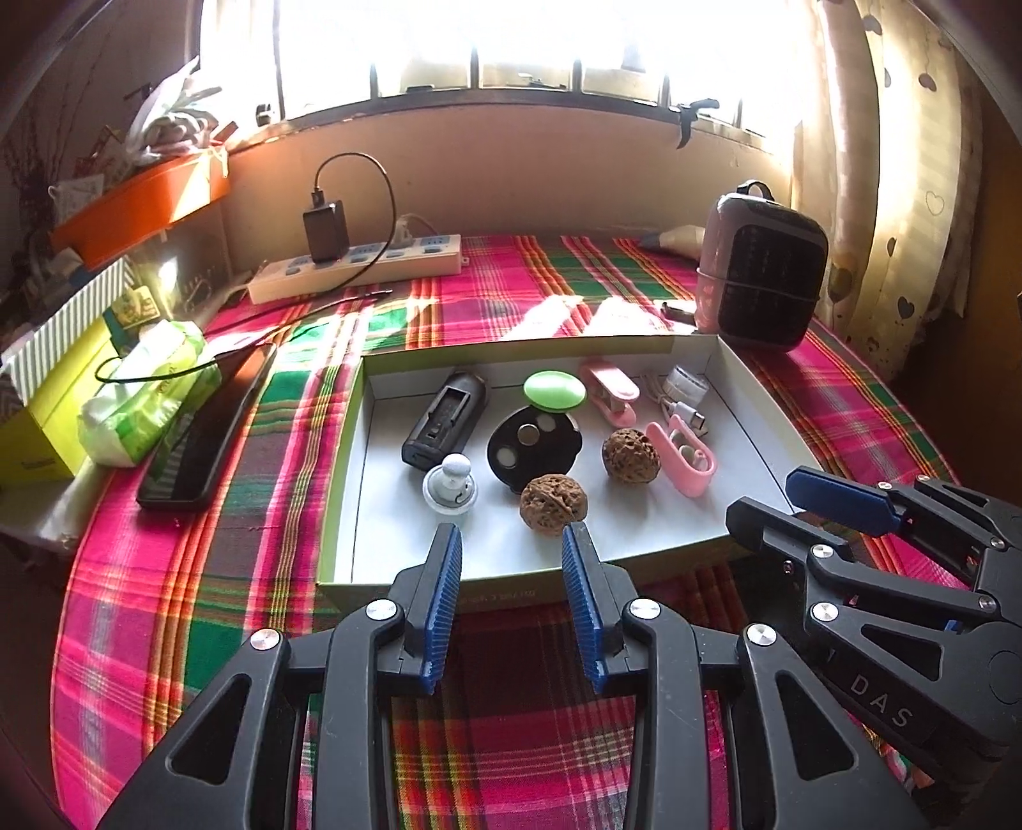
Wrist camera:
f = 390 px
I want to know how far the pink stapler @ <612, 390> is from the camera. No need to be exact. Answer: Its depth is about 8 in.
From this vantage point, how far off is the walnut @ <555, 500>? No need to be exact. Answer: Approximately 6 in.
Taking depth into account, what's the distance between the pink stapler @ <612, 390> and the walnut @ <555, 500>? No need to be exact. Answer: 3 in or so.
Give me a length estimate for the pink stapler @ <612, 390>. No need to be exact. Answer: It comes to about 2 in.
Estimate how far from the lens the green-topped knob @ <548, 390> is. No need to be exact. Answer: Approximately 8 in.
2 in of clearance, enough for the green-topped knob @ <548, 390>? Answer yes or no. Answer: yes
